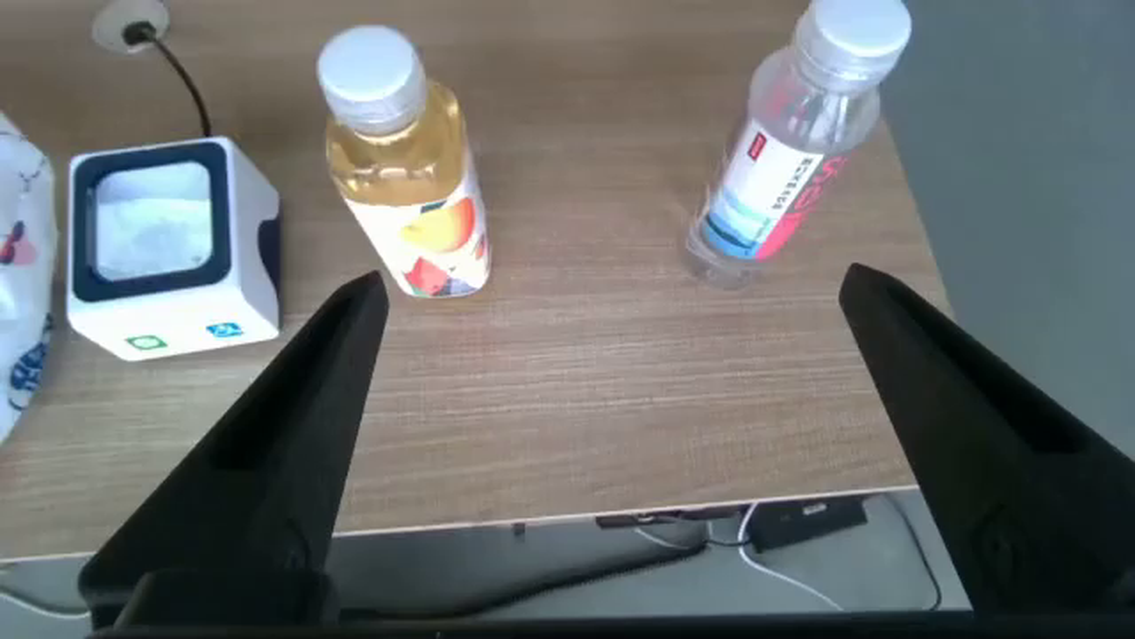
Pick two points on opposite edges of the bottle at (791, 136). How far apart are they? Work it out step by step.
Real size ≈ 4.7 cm
Edges: (745, 117), (845, 159)
Apparent size = √((845 − 745)² + (159 − 117)²) = 108 px
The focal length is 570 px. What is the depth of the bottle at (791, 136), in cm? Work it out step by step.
Distance from the camera = focal length × real size ÷ apparent size = 570 × 4.7 ÷ 108 = 24.8 cm
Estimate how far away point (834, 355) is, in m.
0.360
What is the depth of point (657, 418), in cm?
34.3
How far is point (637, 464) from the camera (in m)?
0.333
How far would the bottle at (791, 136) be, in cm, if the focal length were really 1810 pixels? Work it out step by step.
Distance from the camera = focal length × real size ÷ apparent size = 1810 × 4.7 ÷ 108 = 78.8 cm
